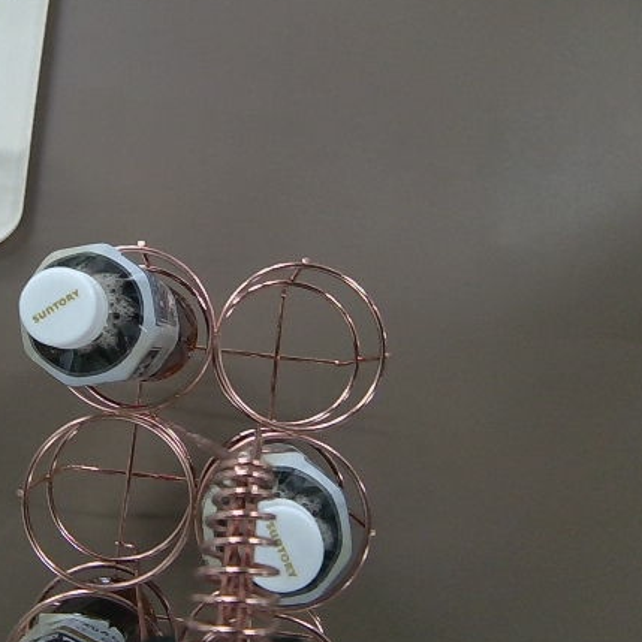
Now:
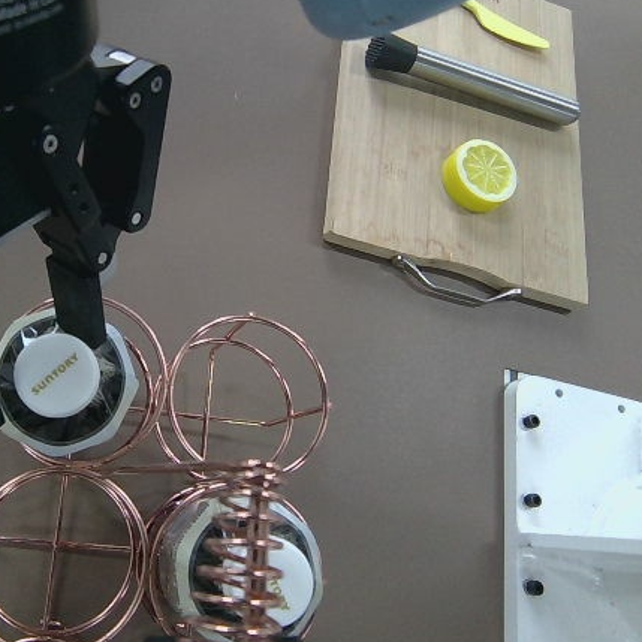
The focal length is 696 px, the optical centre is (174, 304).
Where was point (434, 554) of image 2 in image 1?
[609, 185]
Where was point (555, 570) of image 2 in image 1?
out of view
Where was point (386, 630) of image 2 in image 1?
[569, 243]
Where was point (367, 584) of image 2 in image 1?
[550, 209]
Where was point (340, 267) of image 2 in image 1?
out of view
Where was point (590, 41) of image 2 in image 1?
out of view
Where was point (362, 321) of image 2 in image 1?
out of view
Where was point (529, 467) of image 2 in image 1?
out of view
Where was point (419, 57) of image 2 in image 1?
out of view
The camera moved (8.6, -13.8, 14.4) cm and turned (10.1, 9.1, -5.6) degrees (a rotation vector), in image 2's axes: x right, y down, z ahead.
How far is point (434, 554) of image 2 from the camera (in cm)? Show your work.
In image 1: (609, 185)
Lens distortion: small
Without the rotation = (609, 185) rotated by (-10.1, -9.1, 5.6) degrees = (468, 347)
Disparity in y = 347 - 554 = -207 px
Pixels from centre = 347 - 304 = 43 px
Depth = (focal length · move down - pixels from centre · move ahead) / disparity = (696 · (-13.8) - 43 · 14.4) / (-207) = (-9604.8 - 619.2) / (-207) = -10224 / (-207) = 49.4 cm
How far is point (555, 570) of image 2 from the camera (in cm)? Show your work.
In image 1: out of view, so can't triangulate
Depth ≈ 49.7 cm
